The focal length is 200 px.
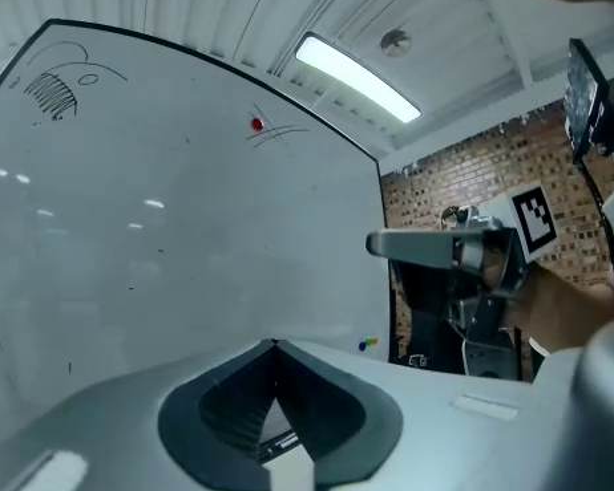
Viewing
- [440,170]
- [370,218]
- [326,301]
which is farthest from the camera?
[440,170]

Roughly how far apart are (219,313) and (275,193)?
278mm

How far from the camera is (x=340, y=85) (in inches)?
64.30

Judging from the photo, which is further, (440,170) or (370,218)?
(440,170)

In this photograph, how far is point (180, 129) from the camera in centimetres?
29.2

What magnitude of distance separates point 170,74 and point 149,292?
43.2cm

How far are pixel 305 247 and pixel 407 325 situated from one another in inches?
87.66

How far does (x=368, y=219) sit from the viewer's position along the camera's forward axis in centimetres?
73.3

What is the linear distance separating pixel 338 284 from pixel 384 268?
0.32m

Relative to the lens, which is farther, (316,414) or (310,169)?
(310,169)

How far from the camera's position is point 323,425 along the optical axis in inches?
2.51

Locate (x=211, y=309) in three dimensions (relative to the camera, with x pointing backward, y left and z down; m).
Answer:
(-0.303, 0.157, 0.110)

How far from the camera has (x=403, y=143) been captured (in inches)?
90.96

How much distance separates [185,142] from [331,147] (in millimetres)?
466

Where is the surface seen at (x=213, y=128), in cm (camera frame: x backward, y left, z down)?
(-34.1, 18.2, -24.0)

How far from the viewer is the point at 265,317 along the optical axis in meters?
0.37

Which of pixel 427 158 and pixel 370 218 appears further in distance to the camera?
pixel 427 158

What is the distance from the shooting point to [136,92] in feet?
0.75

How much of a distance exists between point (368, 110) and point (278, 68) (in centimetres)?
109.9

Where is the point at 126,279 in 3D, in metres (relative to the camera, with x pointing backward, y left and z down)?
(-0.216, 0.254, 0.050)

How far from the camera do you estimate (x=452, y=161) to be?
1.83 m

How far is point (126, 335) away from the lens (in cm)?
20.4

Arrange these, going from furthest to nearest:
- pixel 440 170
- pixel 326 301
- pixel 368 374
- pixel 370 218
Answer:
1. pixel 440 170
2. pixel 370 218
3. pixel 326 301
4. pixel 368 374
